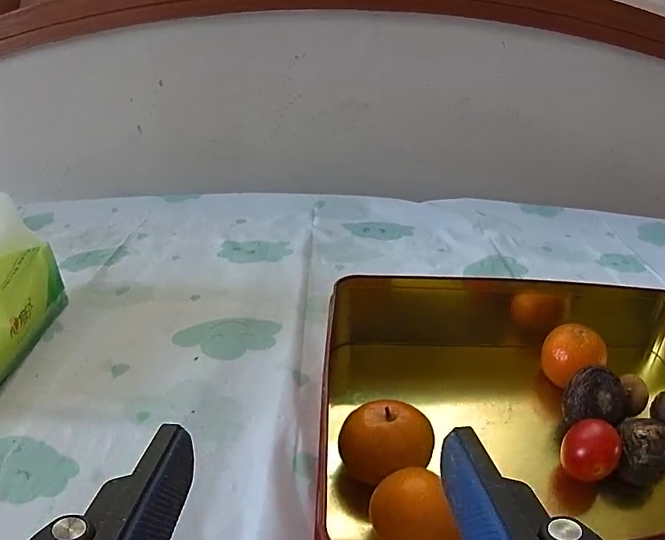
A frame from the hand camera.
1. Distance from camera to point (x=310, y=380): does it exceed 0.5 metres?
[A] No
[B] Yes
[A] No
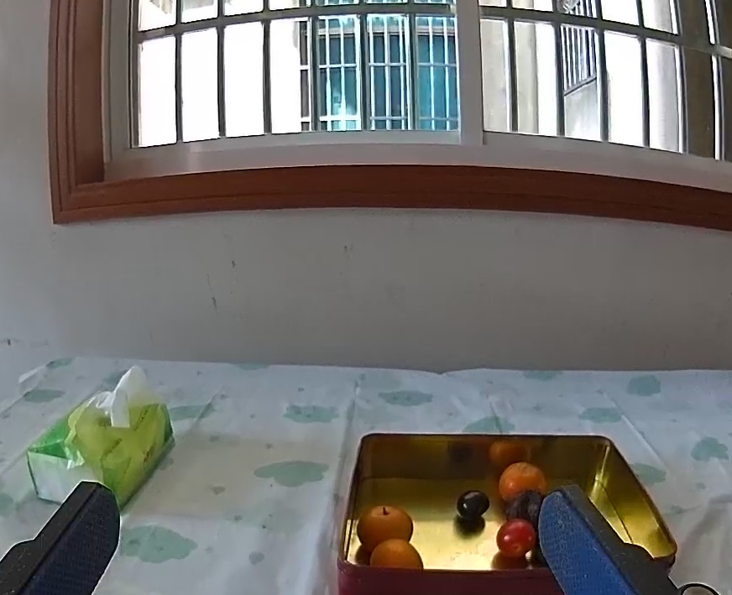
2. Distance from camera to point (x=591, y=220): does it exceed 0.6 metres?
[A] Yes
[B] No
[A] Yes
